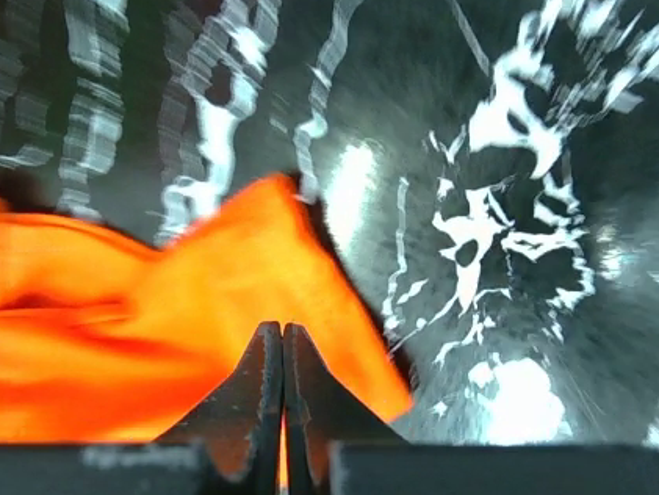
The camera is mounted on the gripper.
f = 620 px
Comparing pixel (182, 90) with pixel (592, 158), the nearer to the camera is pixel (592, 158).
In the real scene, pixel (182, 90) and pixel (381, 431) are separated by 18 centimeters, point to point.
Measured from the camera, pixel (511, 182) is 19 centimeters away.
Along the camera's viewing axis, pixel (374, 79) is 20 centimeters out.
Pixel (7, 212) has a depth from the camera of 27 centimeters.
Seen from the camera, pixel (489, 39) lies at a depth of 19 centimeters.
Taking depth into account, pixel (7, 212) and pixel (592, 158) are 24 centimeters apart.
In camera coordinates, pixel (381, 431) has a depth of 8 centimeters.
